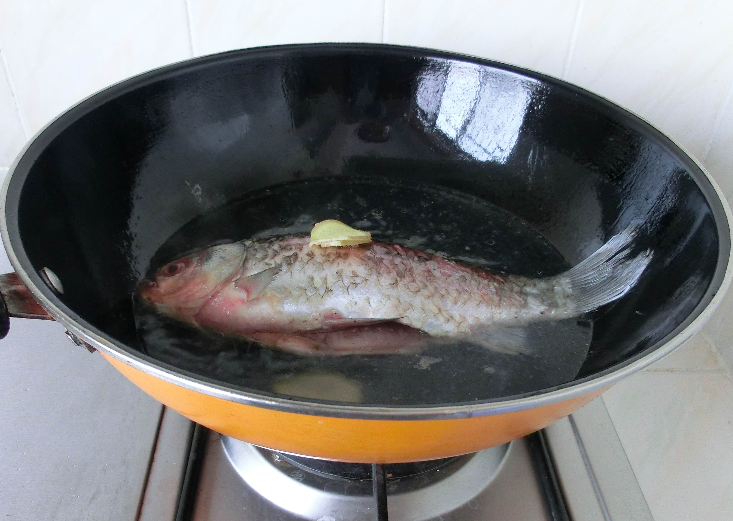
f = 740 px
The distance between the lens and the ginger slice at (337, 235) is 31 cm.
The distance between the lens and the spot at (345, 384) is 28 cm.
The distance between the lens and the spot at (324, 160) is 38 cm.
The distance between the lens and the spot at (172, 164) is 35 cm.
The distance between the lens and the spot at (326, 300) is 30 cm.
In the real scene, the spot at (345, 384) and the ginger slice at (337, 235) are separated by 6 cm, point to point.
